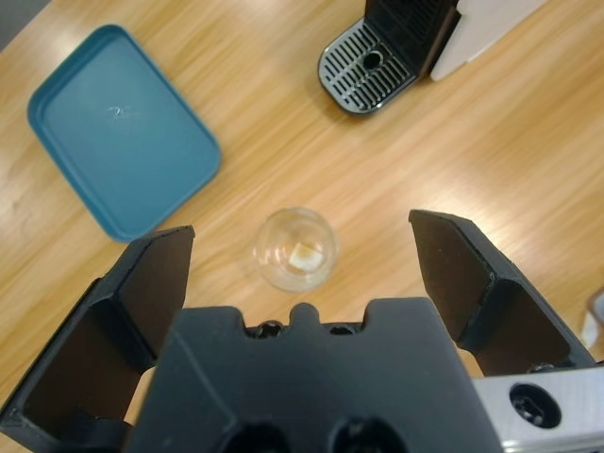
**Question:** how about the point at x=389, y=73, is it farther than 0.42 metres from the camera
(Y/N)
**Answer:** N

**Question:** I need the actual distance from the point at x=389, y=73 to the point at x=289, y=273, not the on-screen one.
**Answer:** about 0.229 metres

**Question:** Let me know the depth of the point at x=141, y=154.
**Answer:** about 0.328 metres

**Question:** How far away does the point at x=289, y=273 sit from the point where this was shot?
**Answer:** about 0.312 metres

**Question:** What's the range from the camera to the point at x=20, y=111?
**Answer:** about 0.346 metres

**Question:** Find the depth of the point at x=205, y=30.
**Answer:** about 0.323 metres

**Question:** what is distance of the point at x=260, y=278 to the camera
**Answer:** about 0.316 metres

